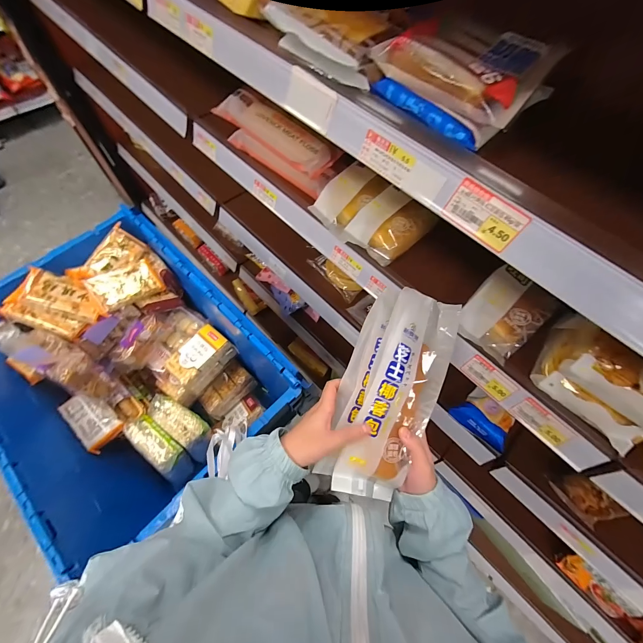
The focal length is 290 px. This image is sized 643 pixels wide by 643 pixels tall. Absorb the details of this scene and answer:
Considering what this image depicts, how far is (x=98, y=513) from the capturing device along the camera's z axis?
54.6 centimetres

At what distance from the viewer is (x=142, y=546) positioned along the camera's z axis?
262 millimetres

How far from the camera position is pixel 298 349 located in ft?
3.988

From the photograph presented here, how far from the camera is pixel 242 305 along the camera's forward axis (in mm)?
1362

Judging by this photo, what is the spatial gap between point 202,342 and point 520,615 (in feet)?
4.915

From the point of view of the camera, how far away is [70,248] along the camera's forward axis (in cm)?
63.2

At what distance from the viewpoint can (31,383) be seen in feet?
1.911

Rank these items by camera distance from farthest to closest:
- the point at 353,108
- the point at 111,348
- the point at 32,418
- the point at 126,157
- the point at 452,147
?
the point at 126,157 → the point at 111,348 → the point at 32,418 → the point at 353,108 → the point at 452,147

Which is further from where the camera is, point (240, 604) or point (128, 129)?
point (128, 129)

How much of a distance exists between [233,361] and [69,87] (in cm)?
140.2

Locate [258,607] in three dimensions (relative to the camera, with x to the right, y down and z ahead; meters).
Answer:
(-0.043, 0.195, 0.196)

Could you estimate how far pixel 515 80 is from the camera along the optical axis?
9.36 inches

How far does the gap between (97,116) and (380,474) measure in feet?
5.883

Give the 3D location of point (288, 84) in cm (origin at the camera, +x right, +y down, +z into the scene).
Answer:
(-3.9, -28.0, 33.9)

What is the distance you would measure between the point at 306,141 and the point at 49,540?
0.681 metres

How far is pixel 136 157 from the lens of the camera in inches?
53.04

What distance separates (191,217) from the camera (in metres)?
1.206

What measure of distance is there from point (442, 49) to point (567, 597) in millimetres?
1223

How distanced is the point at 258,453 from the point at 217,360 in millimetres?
383

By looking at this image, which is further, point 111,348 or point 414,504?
point 111,348

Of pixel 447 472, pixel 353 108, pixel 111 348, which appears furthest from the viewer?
pixel 447 472

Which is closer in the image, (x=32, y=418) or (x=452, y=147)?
(x=452, y=147)

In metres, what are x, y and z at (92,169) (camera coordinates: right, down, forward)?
(-1.694, -1.128, 2.128)
